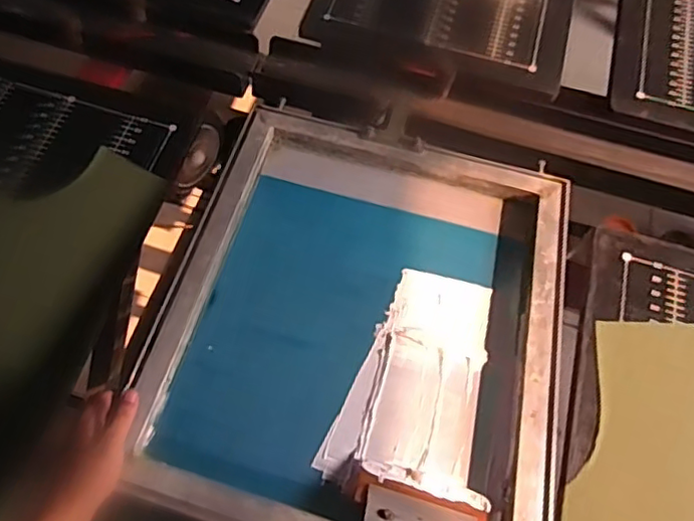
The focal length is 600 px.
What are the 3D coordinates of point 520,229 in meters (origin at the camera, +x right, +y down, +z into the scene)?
(0.206, -0.037, 0.770)

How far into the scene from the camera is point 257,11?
939 mm

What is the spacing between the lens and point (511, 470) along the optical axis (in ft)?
1.99

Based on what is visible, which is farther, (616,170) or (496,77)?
(496,77)

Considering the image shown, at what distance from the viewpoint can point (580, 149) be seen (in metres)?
0.90

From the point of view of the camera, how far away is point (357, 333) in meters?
0.68

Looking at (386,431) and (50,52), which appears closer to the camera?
(386,431)

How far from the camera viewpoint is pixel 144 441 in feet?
1.84

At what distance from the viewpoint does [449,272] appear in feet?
2.41

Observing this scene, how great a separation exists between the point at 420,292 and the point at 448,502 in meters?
0.23

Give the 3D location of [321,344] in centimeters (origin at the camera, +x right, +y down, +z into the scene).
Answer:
(-3.0, 9.2, 66.4)

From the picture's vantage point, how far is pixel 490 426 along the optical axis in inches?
25.21

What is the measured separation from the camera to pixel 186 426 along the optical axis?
0.58 m

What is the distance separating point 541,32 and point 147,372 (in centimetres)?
77.2

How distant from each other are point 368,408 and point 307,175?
0.31 m

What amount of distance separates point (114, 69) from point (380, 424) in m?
0.68

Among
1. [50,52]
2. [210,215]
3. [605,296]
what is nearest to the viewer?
[210,215]

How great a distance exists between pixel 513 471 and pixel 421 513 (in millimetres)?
106

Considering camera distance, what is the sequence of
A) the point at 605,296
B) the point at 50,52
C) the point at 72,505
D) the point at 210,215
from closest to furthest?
the point at 72,505, the point at 210,215, the point at 605,296, the point at 50,52

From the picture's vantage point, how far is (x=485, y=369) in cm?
67.4

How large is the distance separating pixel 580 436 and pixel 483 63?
52.9 cm

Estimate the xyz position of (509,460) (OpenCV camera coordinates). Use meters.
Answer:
(0.154, 0.194, 0.614)

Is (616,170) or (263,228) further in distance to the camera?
(616,170)
